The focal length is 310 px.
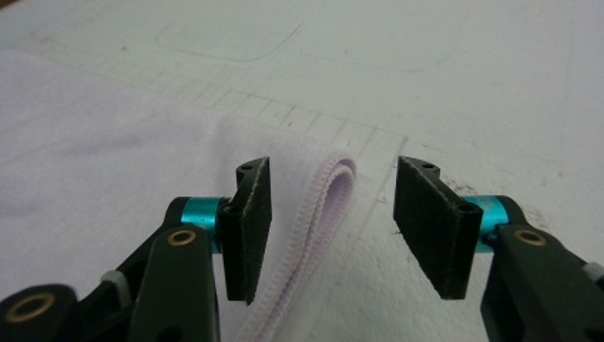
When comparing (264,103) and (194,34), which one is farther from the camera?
(194,34)

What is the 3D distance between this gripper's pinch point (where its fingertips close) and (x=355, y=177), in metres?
0.06

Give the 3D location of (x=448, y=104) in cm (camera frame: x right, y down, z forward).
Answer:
(9.2, -4.1, 19.4)

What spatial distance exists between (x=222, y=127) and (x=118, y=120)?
0.294 feet

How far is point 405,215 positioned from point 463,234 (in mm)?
28

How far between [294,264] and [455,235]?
81mm

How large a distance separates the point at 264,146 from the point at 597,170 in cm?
16.7

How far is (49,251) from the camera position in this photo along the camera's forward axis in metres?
0.17

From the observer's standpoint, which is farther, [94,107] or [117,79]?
[117,79]

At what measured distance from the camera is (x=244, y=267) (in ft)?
0.24

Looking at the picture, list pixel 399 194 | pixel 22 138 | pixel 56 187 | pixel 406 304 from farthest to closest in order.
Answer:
pixel 22 138, pixel 56 187, pixel 406 304, pixel 399 194

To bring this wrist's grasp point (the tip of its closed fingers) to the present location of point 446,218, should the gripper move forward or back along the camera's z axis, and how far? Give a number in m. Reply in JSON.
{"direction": "back", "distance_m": 0.038}

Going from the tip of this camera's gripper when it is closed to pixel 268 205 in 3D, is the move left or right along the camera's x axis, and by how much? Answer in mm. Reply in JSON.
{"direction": "left", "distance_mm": 19}

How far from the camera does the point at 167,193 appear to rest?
0.18m

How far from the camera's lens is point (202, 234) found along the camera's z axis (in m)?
0.07

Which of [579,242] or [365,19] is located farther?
[365,19]

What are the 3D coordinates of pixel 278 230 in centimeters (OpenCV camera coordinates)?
(-1.0, 2.6, 13.5)

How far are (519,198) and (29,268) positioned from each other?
0.25 meters

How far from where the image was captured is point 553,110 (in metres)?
0.18

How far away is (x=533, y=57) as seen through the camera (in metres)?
0.21

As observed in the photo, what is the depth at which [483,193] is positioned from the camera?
153 millimetres

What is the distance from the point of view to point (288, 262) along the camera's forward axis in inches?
5.37

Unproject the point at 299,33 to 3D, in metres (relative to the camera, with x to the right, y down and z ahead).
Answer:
(-0.002, -0.121, 0.273)

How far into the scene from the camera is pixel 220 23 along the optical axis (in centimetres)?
31.0

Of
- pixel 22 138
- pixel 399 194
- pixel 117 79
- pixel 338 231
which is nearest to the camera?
pixel 399 194

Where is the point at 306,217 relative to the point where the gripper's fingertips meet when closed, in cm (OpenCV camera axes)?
(-0.6, 1.4, 2.4)

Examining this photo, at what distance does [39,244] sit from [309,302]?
155mm
